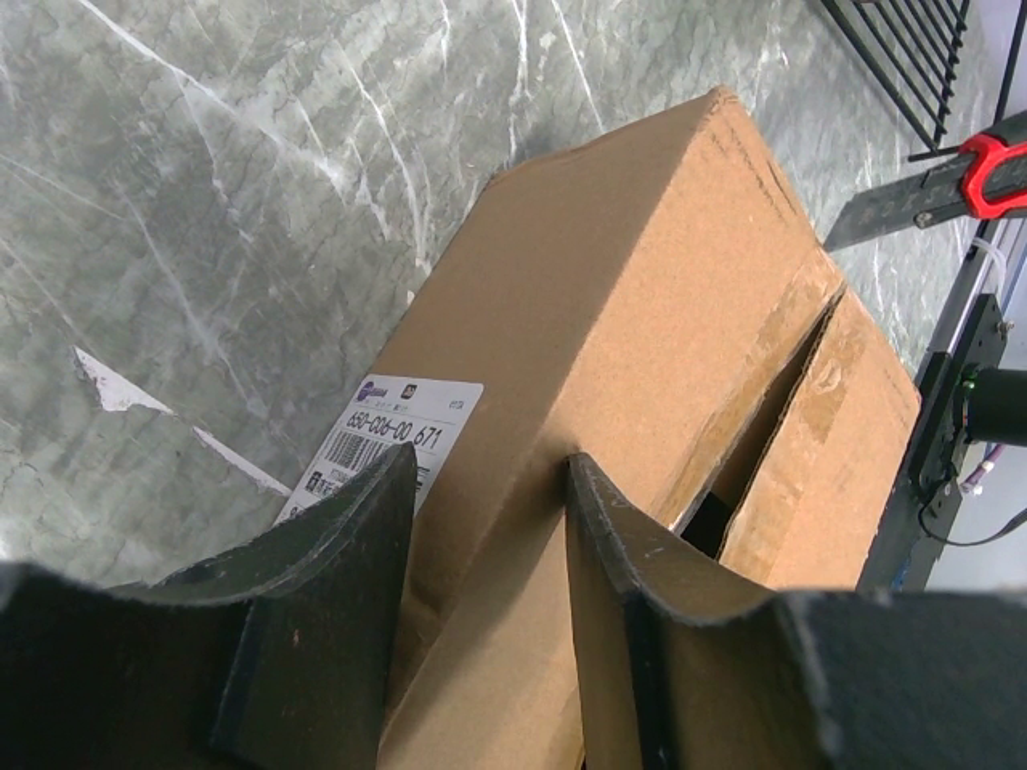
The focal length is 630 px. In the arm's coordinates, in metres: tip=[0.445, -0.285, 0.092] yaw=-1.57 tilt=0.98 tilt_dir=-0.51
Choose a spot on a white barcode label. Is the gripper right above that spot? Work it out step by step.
White barcode label: at (393, 409)
Going straight down, the gripper lands at: (486, 463)
Gap right in the image: about -0.002 m
Gap up in the image: about 0.008 m
Image right, in the arm's axes = (cos(yaw), sin(yaw)) = (cos(-1.57), sin(-1.57)) = (0.001, -1.000)
Image up, in the arm's axes = (-sin(yaw), cos(yaw)) = (1.000, 0.001)
Move = gap right * image right + gap up * image up = -0.002 * (0.001, -1.000) + 0.008 * (1.000, 0.001) = (0.008, 0.002) m
Goal = tip + move = (0.445, -0.285) + (0.008, 0.002) = (0.453, -0.283) m
Length of the move = sqrt(0.008^2 + 0.002^2) = 0.008 m
Lined up (within 0.02 m)? 0.008 < 0.02, so yes
